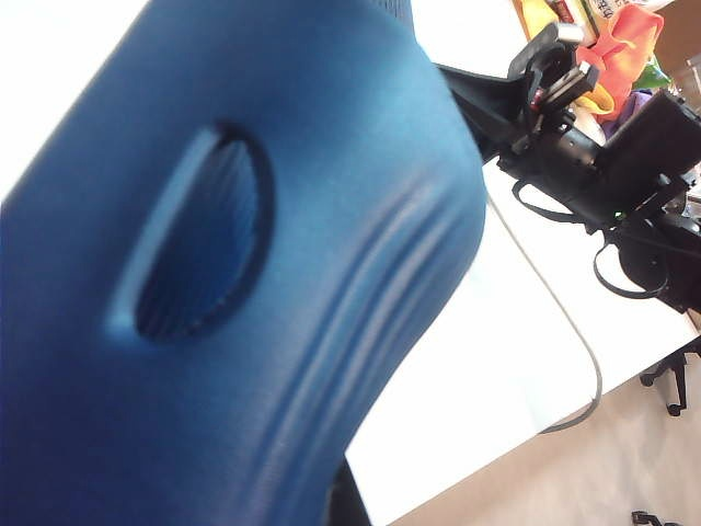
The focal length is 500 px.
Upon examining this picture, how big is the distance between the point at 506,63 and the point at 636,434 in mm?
2652

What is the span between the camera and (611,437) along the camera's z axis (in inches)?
97.48

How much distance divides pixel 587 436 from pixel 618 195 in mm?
2256

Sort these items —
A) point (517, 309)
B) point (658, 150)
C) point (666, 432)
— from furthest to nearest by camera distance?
1. point (666, 432)
2. point (517, 309)
3. point (658, 150)

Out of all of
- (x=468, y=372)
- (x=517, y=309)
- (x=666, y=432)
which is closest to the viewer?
(x=468, y=372)

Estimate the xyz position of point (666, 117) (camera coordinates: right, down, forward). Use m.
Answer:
(0.226, -0.108, 0.368)

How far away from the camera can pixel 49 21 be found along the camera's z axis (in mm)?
267

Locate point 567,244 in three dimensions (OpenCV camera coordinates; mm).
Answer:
(289, -27, 692)

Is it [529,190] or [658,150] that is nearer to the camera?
[658,150]

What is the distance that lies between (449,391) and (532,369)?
0.492ft

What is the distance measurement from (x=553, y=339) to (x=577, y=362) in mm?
59

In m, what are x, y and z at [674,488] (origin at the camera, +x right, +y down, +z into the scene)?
(1.809, 1.289, 2.862)

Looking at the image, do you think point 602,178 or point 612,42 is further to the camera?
point 612,42

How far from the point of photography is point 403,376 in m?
0.387

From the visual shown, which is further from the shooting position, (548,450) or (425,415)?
(548,450)

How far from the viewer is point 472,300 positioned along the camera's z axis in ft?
1.590

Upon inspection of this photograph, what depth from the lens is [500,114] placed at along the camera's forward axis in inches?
15.70

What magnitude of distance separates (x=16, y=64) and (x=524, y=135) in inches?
13.07

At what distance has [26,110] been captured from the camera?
24.7 cm

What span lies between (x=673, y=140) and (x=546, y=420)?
294 millimetres

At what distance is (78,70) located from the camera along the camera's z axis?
27.1 cm

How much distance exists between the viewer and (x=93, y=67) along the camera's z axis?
278 millimetres

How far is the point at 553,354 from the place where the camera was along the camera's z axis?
569 mm
